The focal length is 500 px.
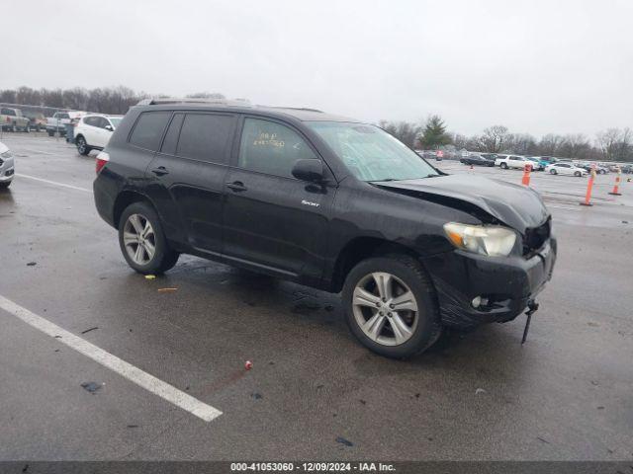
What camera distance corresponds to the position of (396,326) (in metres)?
3.75

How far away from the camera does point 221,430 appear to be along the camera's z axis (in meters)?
2.88

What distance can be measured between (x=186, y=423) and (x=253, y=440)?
1.44 ft

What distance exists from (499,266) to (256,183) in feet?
7.17

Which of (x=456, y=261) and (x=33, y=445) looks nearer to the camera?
(x=33, y=445)

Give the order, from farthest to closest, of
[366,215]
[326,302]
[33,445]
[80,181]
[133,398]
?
[80,181]
[326,302]
[366,215]
[133,398]
[33,445]

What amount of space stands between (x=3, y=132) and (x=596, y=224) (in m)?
38.1

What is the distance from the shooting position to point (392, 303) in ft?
12.3

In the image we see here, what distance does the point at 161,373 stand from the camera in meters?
3.49

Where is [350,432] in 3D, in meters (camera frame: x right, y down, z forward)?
(0.20, 1.14, 2.91)

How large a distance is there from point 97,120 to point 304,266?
2084 centimetres

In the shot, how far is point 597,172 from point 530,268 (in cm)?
6192

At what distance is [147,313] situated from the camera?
14.9 ft

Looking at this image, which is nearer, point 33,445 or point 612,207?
point 33,445

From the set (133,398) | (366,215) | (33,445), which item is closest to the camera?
(33,445)

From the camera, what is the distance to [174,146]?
520 centimetres

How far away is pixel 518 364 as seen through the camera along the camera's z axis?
384 centimetres

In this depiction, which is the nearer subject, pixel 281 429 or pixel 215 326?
pixel 281 429

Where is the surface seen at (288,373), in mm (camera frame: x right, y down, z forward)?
(-201, 979, 3559)

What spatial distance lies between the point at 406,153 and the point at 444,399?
8.95 feet

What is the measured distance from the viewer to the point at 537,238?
3.90m

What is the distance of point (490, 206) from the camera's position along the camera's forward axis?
363cm

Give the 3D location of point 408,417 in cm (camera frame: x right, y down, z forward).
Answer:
(57, 112, 309)
